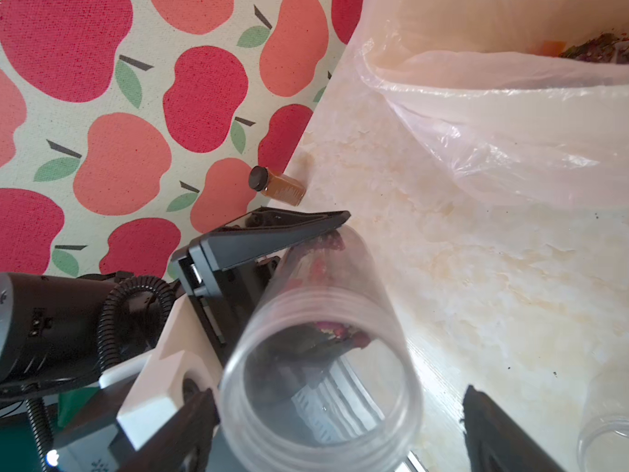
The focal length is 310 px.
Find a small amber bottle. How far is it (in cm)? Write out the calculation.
Pixel: (274, 184)
Opposite edges: (249, 175), (303, 196)
Apparent size = √((303 − 249)² + (196 − 175)²) = 58 px
Real size ≈ 11.3 cm
Distance from the camera = focal length × real size ÷ apparent size = 310 × 11.3 ÷ 58 = 60.4 cm
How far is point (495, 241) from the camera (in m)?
0.39
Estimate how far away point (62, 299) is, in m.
0.16
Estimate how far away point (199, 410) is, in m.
0.09
